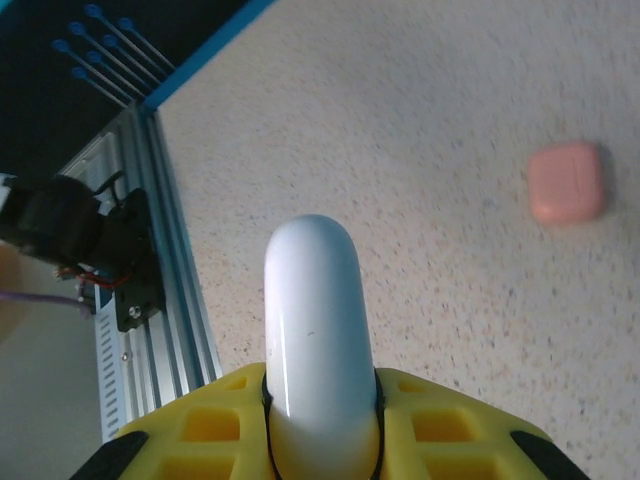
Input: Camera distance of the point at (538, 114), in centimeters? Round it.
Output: approx. 31 centimetres
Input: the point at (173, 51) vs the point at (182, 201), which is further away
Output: the point at (173, 51)
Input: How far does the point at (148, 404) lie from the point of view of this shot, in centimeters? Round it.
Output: approx. 40 centimetres
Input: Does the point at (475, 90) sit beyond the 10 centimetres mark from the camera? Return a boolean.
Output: true
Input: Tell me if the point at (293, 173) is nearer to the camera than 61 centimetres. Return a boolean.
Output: true
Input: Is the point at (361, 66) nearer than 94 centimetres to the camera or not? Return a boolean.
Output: true
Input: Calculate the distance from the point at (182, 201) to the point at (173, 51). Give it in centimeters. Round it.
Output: approx. 30 centimetres
